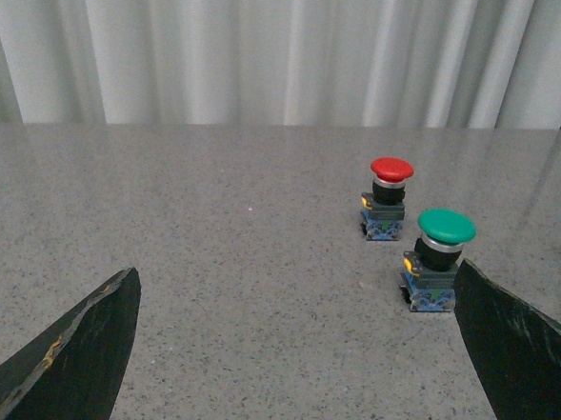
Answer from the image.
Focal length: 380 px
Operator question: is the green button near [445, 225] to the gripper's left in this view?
No.

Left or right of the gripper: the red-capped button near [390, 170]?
Right.

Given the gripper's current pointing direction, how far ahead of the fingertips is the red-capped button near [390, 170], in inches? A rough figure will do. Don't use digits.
Nine inches.

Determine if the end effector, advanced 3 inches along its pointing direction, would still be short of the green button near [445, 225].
Yes.

